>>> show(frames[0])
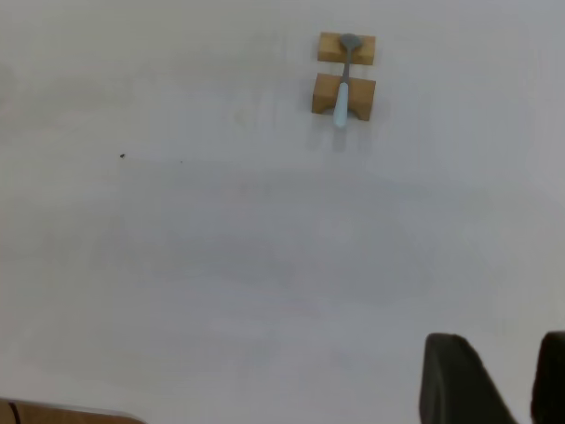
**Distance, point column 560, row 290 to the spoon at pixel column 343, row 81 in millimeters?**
277 mm.

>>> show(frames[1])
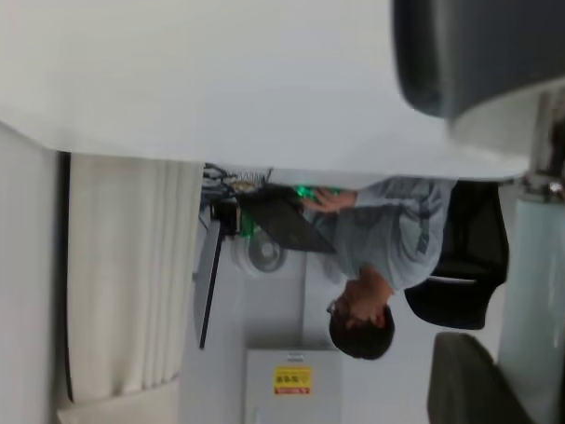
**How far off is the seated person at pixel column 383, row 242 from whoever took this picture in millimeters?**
1749 mm.

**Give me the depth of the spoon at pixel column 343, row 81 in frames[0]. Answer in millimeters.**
573 mm.

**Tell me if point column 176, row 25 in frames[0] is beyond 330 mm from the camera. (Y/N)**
Y.

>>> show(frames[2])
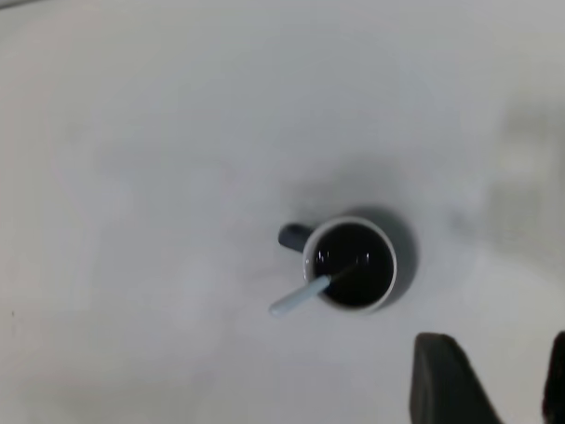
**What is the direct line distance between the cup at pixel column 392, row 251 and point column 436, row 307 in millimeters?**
95 mm.

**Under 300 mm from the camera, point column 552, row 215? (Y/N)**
N.

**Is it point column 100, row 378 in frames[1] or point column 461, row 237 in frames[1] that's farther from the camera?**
Point column 461, row 237 in frames[1].

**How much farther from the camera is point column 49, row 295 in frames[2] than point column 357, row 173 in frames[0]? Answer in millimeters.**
126 mm.

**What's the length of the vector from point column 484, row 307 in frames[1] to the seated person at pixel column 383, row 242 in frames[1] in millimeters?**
776 mm.

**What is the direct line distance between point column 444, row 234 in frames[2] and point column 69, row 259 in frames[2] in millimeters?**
420 mm.

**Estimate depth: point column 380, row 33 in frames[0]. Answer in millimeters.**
630 mm.

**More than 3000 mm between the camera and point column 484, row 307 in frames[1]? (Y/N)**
N.

